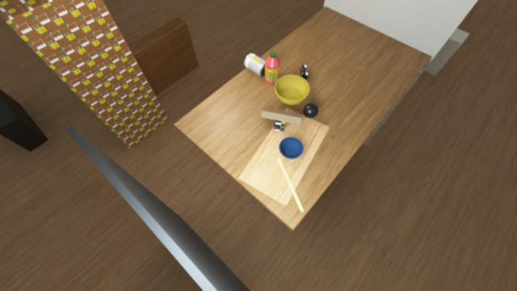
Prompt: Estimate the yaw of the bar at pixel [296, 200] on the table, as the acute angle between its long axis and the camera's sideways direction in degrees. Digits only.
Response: 70

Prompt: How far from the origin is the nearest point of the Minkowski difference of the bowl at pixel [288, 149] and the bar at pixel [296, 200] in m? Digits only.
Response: 0.021

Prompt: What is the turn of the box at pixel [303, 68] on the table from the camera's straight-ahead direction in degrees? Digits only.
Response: 1

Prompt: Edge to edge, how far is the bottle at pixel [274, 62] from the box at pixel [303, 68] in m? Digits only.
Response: 0.113

